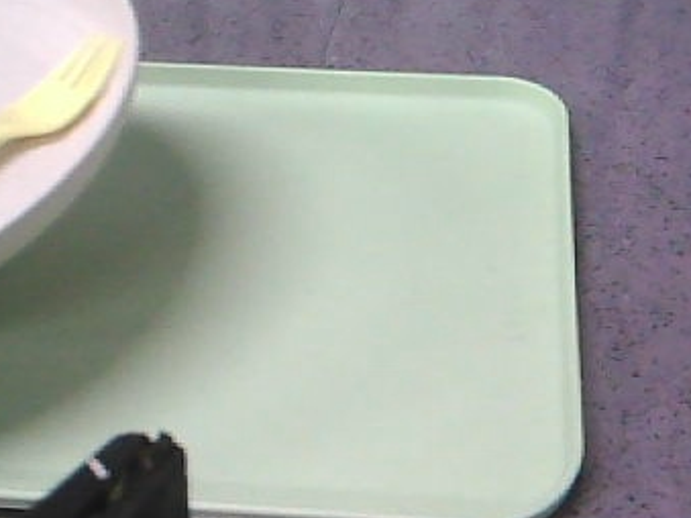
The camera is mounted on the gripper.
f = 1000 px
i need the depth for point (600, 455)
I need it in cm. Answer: ~33.2 cm
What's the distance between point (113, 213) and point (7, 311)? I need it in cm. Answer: ~6.4 cm
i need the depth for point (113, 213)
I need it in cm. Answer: ~44.1 cm
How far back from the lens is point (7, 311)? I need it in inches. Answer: ~15.8 in
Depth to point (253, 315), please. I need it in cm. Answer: ~38.9 cm
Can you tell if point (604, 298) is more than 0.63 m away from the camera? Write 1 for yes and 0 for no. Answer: 0
